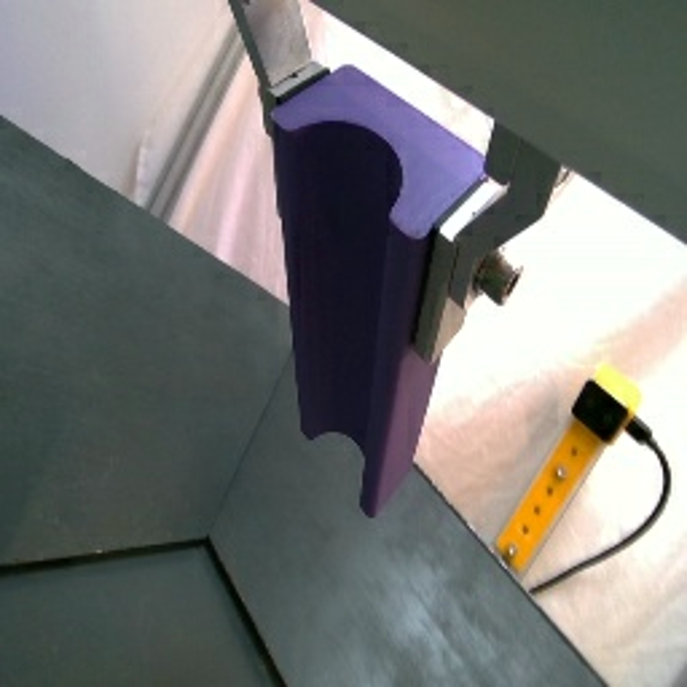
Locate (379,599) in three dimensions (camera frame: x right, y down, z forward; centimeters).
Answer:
(3.8, 16.6, 36.5)

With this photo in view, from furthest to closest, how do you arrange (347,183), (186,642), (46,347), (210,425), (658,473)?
(658,473) → (210,425) → (186,642) → (46,347) → (347,183)

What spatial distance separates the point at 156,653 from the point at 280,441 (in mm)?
195

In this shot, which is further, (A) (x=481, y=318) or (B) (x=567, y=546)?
(A) (x=481, y=318)

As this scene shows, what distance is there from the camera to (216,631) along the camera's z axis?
32.7 centimetres

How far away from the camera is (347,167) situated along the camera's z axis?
0.15m

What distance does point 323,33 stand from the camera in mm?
773

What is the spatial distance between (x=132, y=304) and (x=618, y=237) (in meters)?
0.51

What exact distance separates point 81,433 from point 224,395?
14.2 centimetres

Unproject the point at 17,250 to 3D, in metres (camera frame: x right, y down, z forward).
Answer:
(-0.203, -0.046, 0.266)

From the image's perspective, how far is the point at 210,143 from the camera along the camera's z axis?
2.585ft

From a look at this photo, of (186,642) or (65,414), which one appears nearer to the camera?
(65,414)

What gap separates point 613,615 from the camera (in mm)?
425

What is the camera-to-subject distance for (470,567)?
388 millimetres

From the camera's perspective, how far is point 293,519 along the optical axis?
400 millimetres

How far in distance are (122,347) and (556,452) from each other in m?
0.42

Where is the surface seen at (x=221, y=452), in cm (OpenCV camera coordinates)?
(-11.1, 7.7, 40.7)

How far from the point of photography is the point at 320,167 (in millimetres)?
149

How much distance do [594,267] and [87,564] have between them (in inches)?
21.43

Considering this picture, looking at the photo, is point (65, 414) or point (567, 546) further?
point (567, 546)

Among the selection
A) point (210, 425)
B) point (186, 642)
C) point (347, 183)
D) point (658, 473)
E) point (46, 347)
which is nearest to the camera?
point (347, 183)

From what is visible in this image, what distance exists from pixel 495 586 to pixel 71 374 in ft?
1.22

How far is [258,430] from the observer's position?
1.485ft
